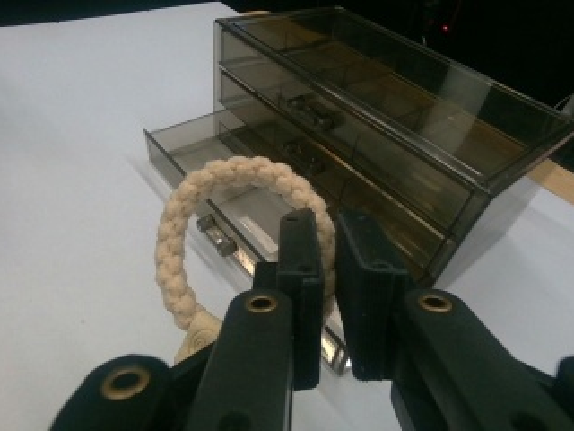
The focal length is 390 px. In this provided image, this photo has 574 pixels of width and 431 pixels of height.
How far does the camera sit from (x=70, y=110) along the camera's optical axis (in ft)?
1.196

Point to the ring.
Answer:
(203, 203)

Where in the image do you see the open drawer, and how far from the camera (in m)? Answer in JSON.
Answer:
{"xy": [200, 149], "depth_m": 0.341}

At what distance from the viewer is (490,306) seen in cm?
26.2

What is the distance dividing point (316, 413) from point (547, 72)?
1.689 meters

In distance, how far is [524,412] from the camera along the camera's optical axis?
47 millimetres

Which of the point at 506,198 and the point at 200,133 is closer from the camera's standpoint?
the point at 506,198

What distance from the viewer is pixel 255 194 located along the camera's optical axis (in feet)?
1.004

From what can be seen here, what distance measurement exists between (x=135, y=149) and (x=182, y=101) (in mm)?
96

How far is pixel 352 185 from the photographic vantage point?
24.6 cm

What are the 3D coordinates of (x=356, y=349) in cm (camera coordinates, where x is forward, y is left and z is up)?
(7.7, -1.4, -2.6)

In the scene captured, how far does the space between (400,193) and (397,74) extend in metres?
0.150

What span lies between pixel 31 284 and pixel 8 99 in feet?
0.757

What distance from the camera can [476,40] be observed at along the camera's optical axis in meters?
1.594

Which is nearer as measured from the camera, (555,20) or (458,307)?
(458,307)

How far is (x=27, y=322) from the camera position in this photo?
211 millimetres

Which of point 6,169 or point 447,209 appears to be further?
point 6,169

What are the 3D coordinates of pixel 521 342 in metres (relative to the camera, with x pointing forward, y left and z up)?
(0.245, -0.147, -0.079)

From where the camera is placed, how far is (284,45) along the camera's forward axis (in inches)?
13.01
